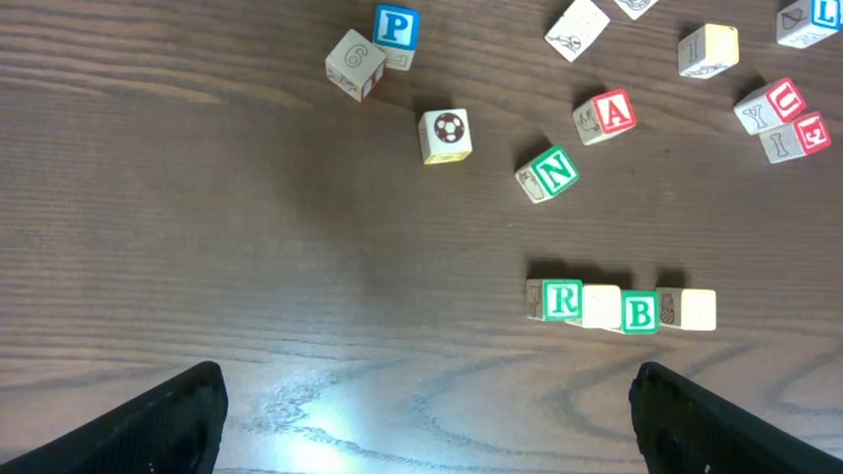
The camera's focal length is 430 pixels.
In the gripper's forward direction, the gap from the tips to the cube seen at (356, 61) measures 24.1 centimetres.
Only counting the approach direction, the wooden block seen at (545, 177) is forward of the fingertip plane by 22.2 centimetres.
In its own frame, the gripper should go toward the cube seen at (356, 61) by 4.6 centimetres to the left and 5.2 centimetres up.
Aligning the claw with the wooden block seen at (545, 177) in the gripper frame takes 8.7 centimetres to the right and 2.3 centimetres down.
